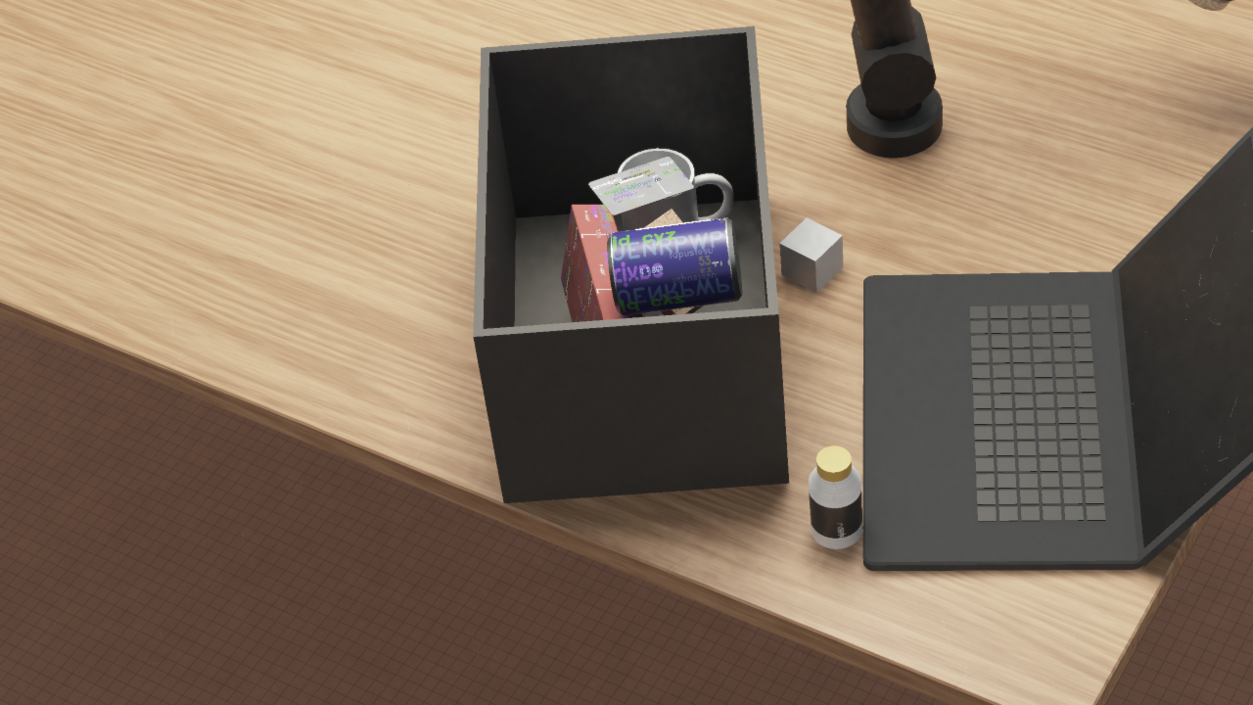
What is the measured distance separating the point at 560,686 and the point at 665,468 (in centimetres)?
107.6

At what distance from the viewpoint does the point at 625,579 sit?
352.3cm

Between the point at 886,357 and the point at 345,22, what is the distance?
788 mm

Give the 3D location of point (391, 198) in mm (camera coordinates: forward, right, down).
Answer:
(2716, -240, -157)

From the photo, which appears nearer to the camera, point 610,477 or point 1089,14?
point 610,477

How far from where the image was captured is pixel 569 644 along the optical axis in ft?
11.341

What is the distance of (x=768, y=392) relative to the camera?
2.322 m

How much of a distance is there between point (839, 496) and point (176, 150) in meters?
0.886

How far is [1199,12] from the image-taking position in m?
2.808

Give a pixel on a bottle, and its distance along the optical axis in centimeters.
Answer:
[835, 499], 230.6 centimeters

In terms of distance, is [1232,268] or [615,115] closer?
[1232,268]

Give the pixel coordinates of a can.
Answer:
[674,266]

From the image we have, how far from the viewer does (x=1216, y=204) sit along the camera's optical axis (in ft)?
7.899

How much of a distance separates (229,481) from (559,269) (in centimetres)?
121.4

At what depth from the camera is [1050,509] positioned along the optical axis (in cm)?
234.7

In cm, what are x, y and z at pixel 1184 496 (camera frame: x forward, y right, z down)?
(227.0, 47.6, 12.3)

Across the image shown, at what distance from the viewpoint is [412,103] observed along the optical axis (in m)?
2.815

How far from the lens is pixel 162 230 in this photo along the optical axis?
8.899 feet

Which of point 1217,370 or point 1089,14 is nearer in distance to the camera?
point 1217,370
